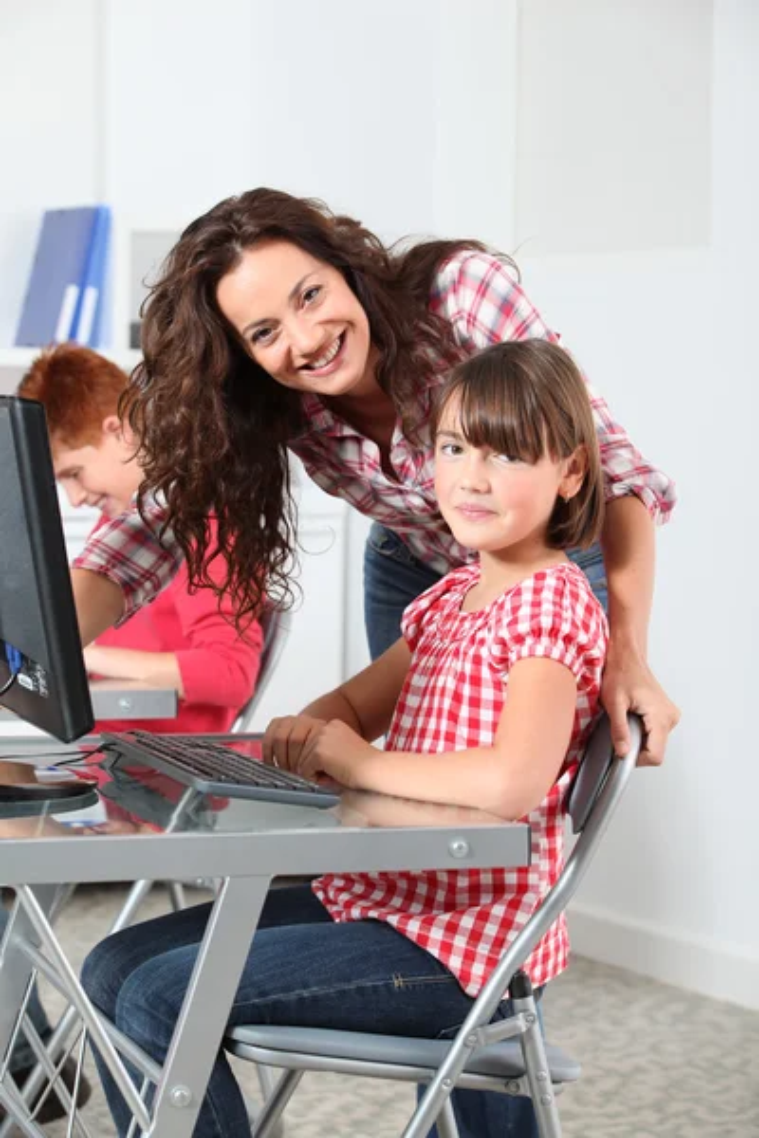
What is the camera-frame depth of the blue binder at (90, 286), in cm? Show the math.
Edges: (109, 209), (84, 345)
True span across the view ≈ 30.0 cm
Apparent span = √((109 − 84)² + (345 − 209)²) = 138 px
Focal length ≈ 2680 px
Depth = focal length × true span / apparent span = 2680 × 30.0 / 138 = 582.6 cm
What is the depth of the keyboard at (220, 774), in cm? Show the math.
Edges: (118, 766), (331, 789)
True span across the view ≈ 20.4 cm
Apparent span = √((331 − 118)² + (789 − 766)²) = 214 px
Depth = focal length × true span / apparent span = 2680 × 20.4 / 214 = 255.5 cm
